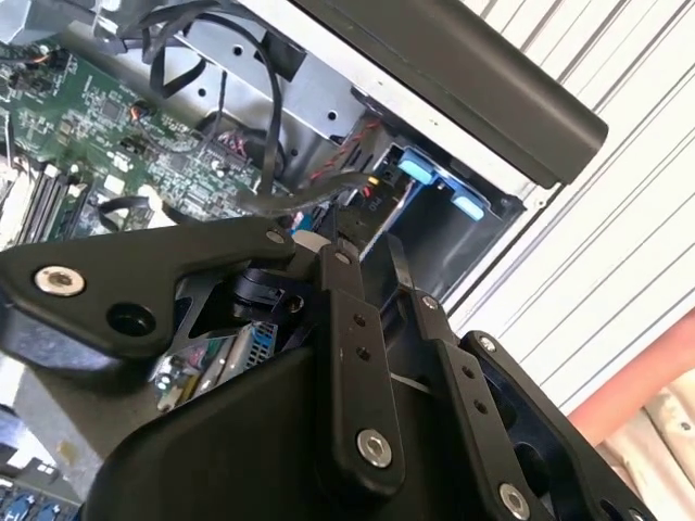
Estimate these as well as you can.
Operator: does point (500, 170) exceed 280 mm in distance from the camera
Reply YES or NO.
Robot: NO
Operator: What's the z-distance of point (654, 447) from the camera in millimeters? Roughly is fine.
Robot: 655 mm
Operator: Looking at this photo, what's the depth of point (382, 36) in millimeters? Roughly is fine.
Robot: 164 mm
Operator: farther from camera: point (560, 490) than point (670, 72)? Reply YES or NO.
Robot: NO
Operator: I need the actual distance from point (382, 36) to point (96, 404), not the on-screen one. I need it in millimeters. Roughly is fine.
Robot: 155 mm
